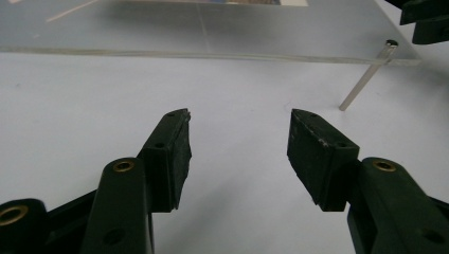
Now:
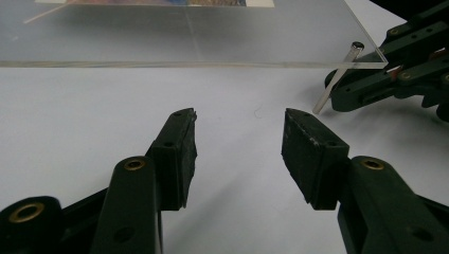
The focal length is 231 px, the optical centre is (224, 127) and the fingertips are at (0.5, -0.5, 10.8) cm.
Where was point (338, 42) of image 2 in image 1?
[370, 40]
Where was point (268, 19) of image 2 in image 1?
[300, 17]
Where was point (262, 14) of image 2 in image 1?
[295, 12]
